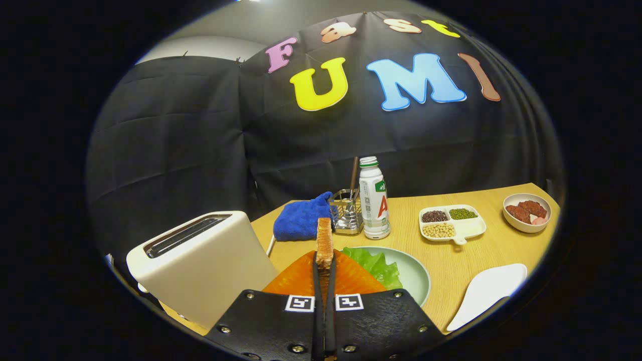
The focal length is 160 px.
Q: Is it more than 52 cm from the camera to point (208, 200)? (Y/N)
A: Y
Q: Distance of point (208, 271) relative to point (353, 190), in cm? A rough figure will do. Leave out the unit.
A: 39
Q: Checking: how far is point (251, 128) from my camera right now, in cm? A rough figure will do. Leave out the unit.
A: 91
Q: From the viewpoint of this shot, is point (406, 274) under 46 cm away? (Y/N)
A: Y
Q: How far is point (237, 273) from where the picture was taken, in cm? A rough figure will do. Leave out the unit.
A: 16
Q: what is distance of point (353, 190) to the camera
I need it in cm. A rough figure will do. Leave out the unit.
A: 44
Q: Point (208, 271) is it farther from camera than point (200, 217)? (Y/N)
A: N
